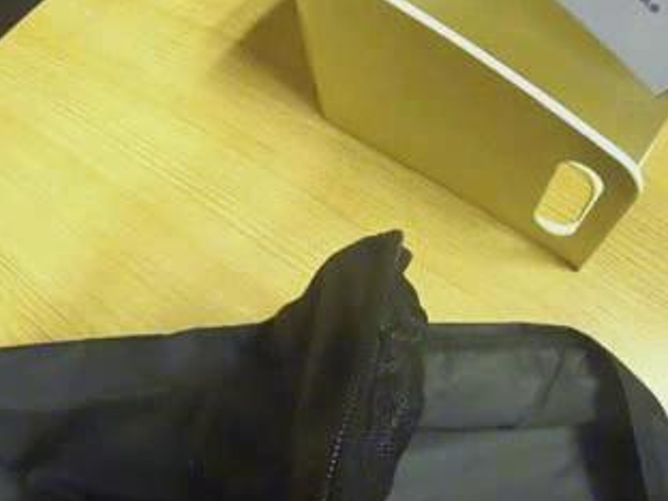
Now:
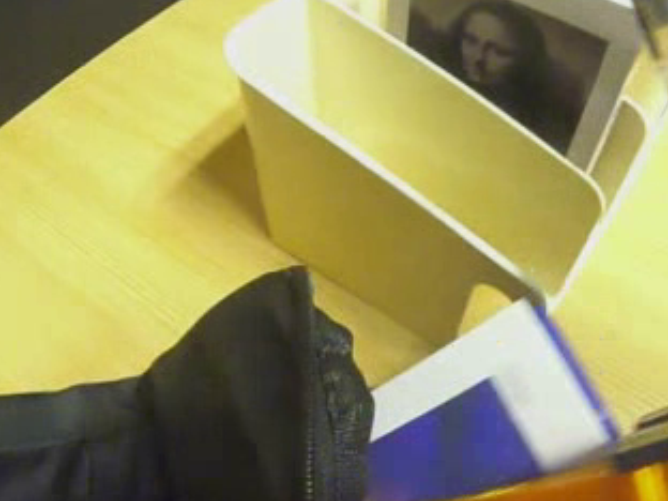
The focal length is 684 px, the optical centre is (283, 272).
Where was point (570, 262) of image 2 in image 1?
[651, 139]
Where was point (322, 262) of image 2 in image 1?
[380, 137]
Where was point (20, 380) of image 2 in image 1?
[64, 288]
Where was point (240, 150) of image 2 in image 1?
[286, 23]
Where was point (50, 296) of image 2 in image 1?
[89, 196]
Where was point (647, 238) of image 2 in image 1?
out of view
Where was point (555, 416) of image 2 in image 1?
moved
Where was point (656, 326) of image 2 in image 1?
out of view
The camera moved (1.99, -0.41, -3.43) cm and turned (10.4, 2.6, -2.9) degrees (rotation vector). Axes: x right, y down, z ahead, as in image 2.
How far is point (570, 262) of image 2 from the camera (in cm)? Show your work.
Same point in image 1: (651, 139)
Lens distortion: too large to triangulate
Depth ≈ 44.1 cm
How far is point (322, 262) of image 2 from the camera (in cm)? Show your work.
Same point in image 1: (380, 137)
Lens distortion: too large to triangulate
Depth ≈ 49.4 cm
